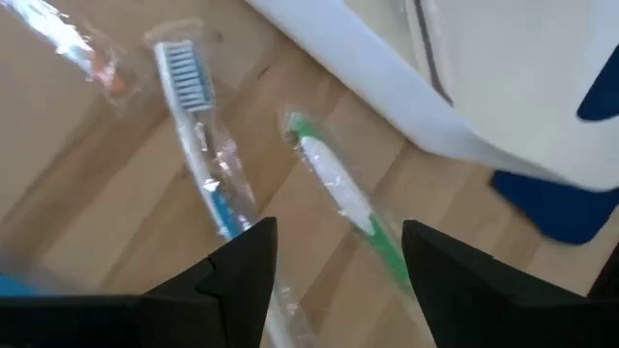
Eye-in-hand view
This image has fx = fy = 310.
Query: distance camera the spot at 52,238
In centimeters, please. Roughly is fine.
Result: 13cm
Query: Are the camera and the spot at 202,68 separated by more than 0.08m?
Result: yep
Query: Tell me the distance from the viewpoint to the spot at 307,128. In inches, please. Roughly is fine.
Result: 6in
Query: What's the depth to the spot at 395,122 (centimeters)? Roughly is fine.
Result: 16cm
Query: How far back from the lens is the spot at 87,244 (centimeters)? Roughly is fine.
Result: 13cm
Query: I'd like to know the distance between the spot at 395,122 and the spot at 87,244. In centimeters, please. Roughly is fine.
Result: 15cm
